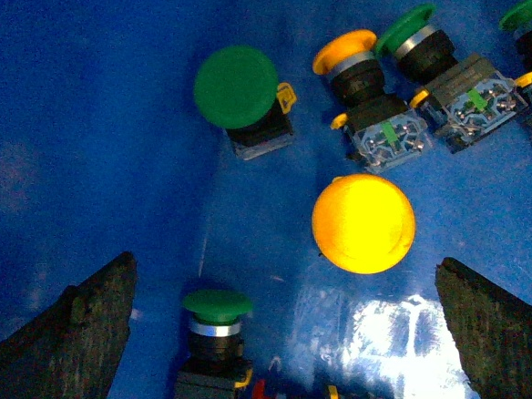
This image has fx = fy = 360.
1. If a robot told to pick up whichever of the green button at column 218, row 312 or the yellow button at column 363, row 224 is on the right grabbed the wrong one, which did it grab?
The green button.
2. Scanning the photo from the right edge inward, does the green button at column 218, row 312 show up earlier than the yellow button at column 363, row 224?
No.
